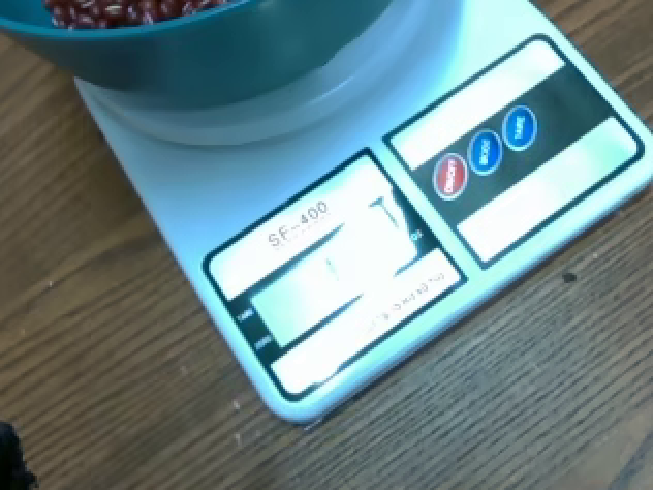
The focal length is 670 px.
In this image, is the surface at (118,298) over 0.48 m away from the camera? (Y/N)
N

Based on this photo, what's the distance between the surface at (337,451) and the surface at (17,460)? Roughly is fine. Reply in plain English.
The distance is about 0.13 m.

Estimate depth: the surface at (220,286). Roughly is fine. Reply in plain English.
Approximately 0.22 m.

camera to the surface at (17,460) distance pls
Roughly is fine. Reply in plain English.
The surface at (17,460) sits about 0.10 m away.

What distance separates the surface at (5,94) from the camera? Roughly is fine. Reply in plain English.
It's about 0.29 m away.

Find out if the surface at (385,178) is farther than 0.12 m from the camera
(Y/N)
Y

